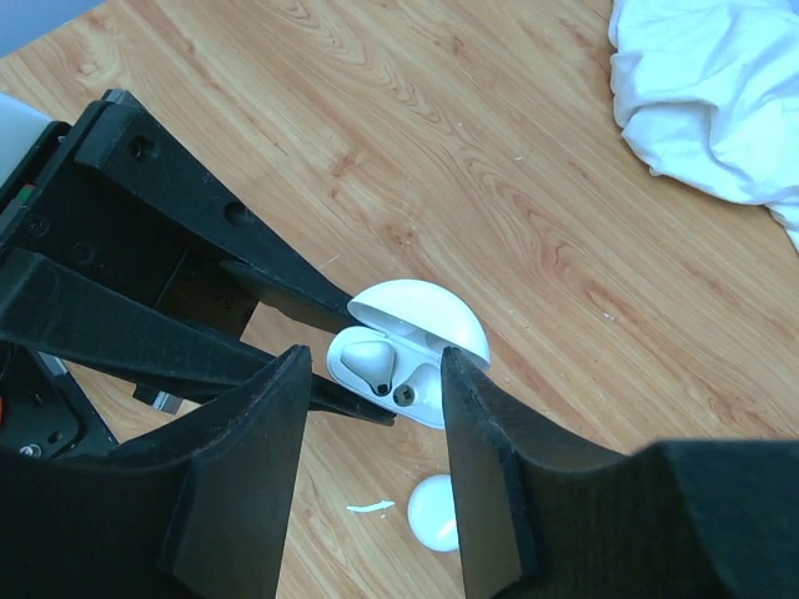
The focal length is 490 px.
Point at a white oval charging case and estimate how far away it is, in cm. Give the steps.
Pixel: (415, 315)
Edge pixels: (383, 407), (442, 288)
Apparent size = √((442 - 383)² + (407 - 288)²) = 133 px
Physical size ≈ 4.1 cm
Distance = focal length · physical size / apparent size = 490 · 4.1 / 133 = 15.1 cm
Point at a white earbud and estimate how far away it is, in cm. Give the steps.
Pixel: (370, 358)
Edge pixels: (348, 368), (393, 368)
Apparent size = 393 - 348 = 45 px
Physical size ≈ 1.4 cm
Distance = focal length · physical size / apparent size = 490 · 1.4 / 45 = 15.2 cm
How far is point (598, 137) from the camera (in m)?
0.460
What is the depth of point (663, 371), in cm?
38.6
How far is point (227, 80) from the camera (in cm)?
47.4
